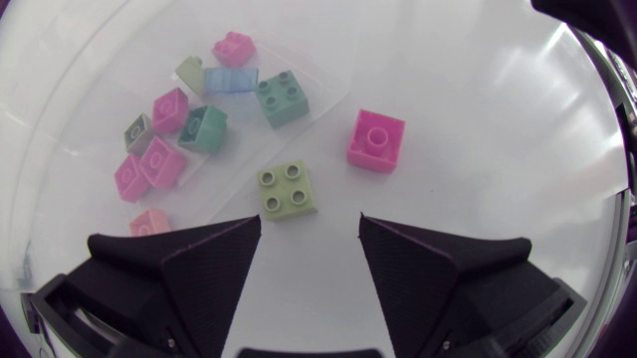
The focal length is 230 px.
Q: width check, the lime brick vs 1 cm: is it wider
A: Yep.
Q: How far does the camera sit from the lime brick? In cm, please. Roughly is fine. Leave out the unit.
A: 13
